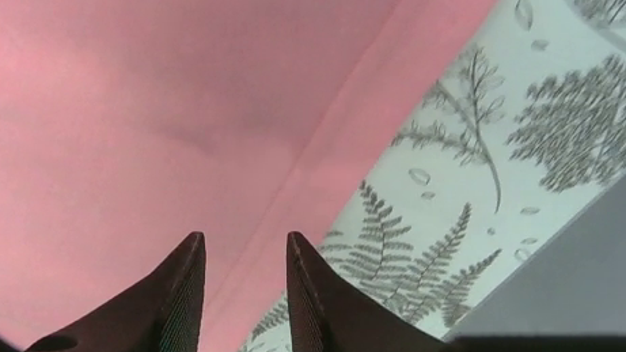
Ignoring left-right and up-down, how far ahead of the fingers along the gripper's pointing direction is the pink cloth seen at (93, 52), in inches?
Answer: 1.7
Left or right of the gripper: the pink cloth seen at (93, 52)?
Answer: left
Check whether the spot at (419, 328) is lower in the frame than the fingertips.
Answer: yes
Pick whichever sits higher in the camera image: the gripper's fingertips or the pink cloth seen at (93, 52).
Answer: the pink cloth seen at (93, 52)
